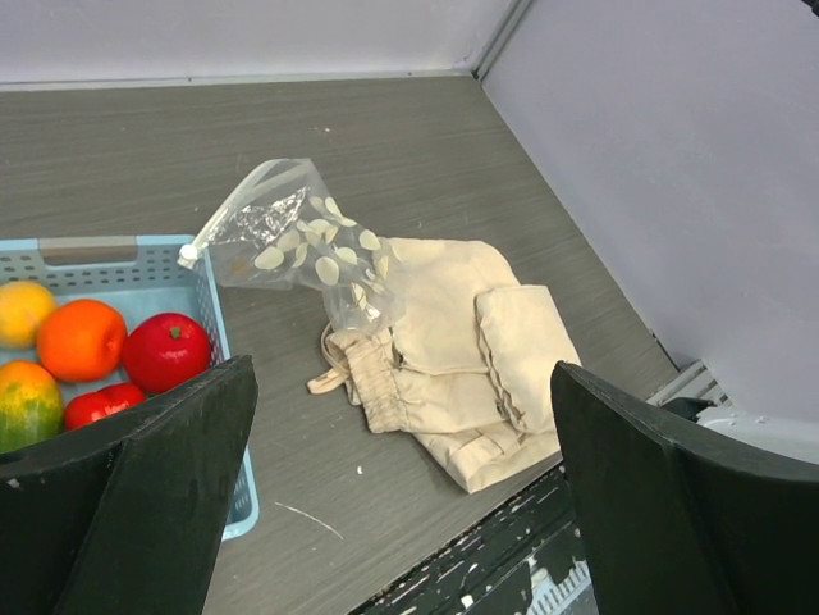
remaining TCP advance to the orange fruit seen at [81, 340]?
Approx. 176 mm.
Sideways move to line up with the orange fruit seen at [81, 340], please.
Left 290 mm.
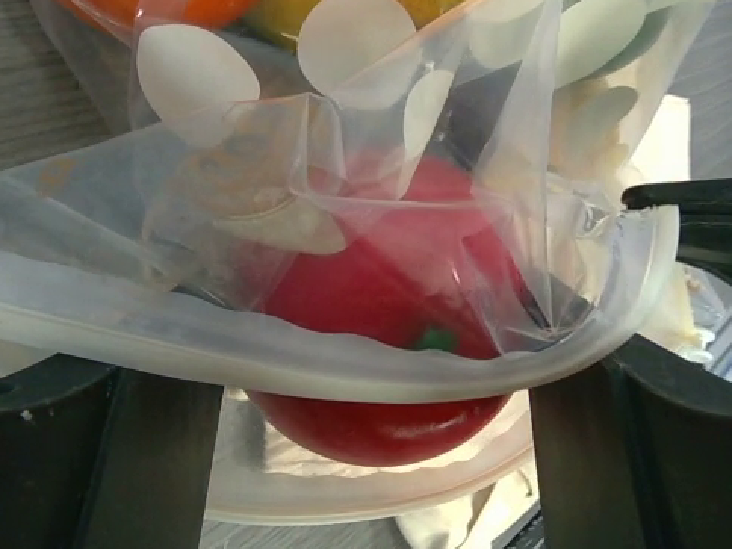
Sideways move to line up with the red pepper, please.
Right 6 mm.
